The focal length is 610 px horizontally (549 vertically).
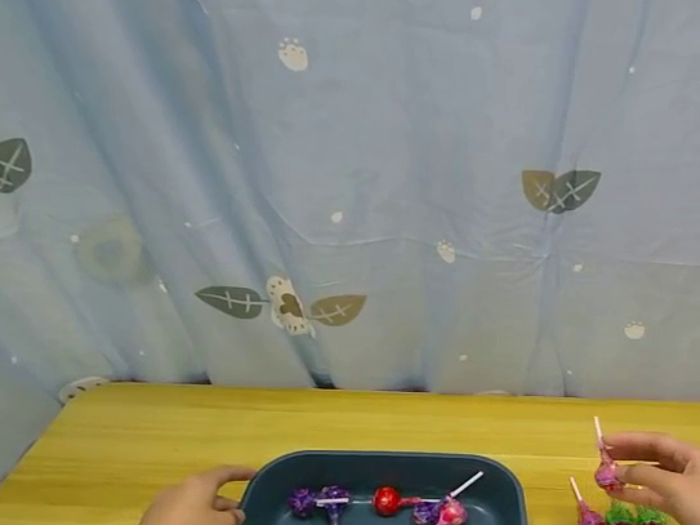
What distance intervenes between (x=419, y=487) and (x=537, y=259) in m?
0.277

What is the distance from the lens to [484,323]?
650 mm

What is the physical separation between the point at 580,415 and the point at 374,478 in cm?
26.8

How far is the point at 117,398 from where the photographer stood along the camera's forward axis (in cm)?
75.6

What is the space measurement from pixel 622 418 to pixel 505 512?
0.216 meters

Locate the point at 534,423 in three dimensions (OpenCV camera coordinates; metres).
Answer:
(0.211, 0.205, 0.661)

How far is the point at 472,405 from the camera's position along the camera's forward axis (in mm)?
694

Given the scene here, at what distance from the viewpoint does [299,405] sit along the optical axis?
0.717 metres

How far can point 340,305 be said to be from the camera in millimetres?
662

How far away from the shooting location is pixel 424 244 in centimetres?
60.9

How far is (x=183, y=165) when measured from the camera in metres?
0.597

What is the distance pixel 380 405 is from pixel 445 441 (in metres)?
0.096

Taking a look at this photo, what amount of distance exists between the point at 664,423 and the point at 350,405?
36.9cm

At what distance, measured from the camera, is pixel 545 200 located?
0.556 m

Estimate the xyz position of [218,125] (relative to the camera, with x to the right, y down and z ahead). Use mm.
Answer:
(-113, -133, 600)

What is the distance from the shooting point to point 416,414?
27.25 inches

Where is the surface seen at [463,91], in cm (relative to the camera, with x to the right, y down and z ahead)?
(9.4, -15.3, 51.1)
